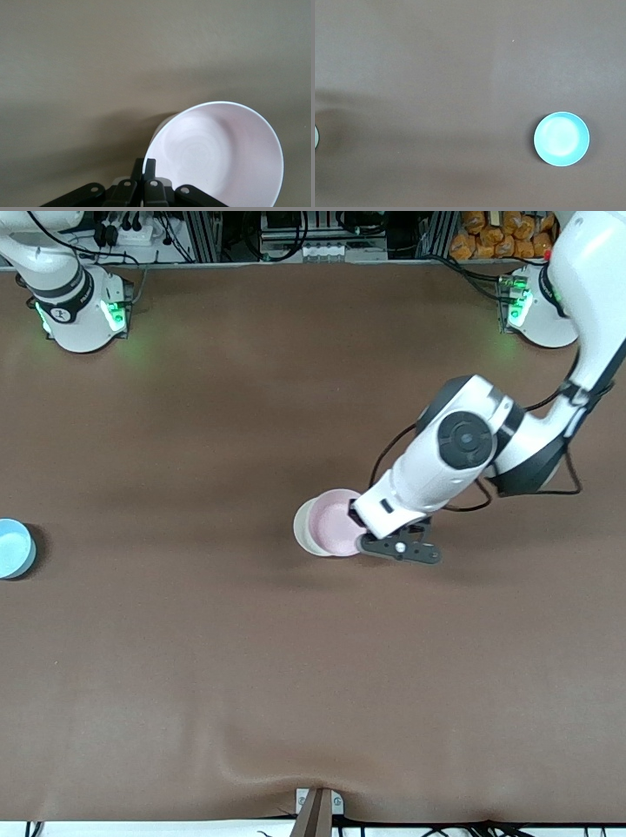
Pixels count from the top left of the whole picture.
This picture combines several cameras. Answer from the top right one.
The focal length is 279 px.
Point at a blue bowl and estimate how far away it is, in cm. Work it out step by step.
Position in the image: (563, 139)
Edge pixels: (533, 139), (589, 139)
Span in pixels = 589 − 533 = 56 px
Actual span ≈ 12.3 cm
Distance = focal length × actual span / span in pixels = 279 × 12.3 / 56 = 61.3 cm
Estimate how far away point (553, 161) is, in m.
0.621
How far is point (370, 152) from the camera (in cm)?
65.7
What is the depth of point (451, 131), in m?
0.645
